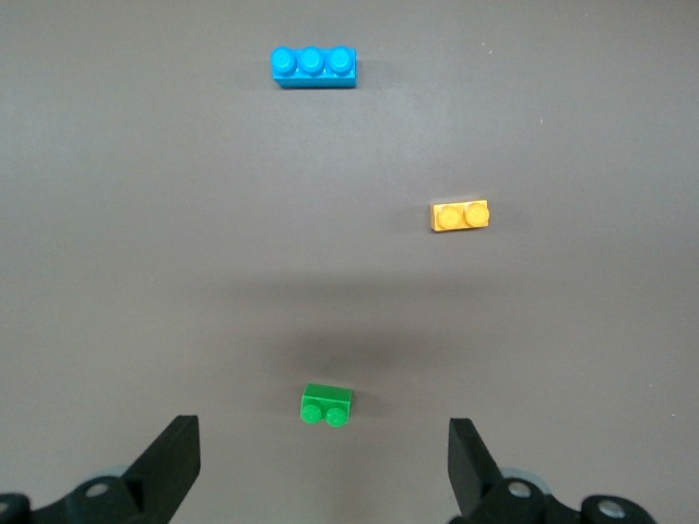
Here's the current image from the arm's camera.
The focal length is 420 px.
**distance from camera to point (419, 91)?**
In camera coordinates, point (419, 91) has a depth of 504 millimetres.

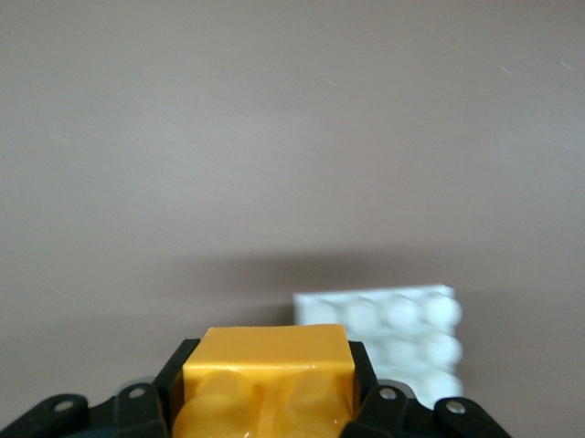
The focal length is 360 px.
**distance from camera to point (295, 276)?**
In camera coordinates, point (295, 276) has a depth of 289 millimetres.

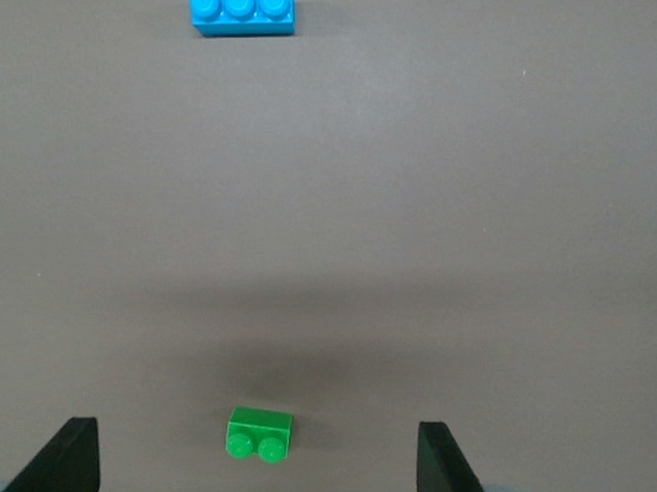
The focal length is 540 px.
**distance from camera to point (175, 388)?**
In camera coordinates, point (175, 388) has a depth of 572 millimetres.

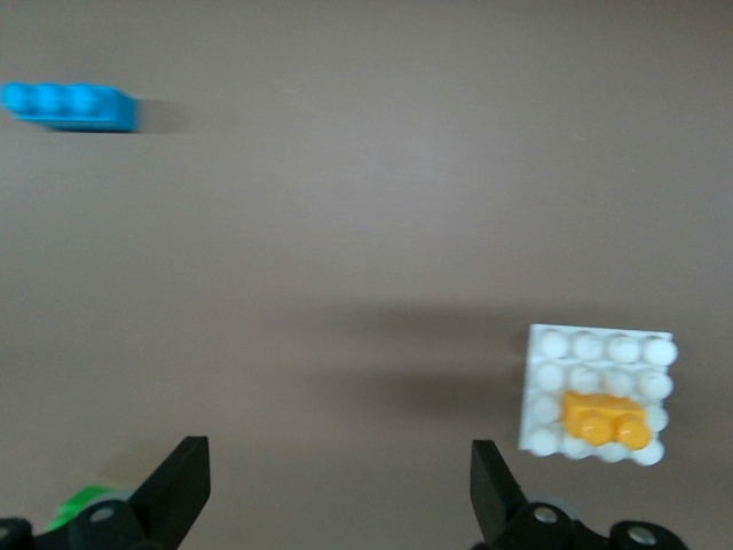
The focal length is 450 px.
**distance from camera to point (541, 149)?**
In camera coordinates, point (541, 149) has a depth of 405 millimetres.

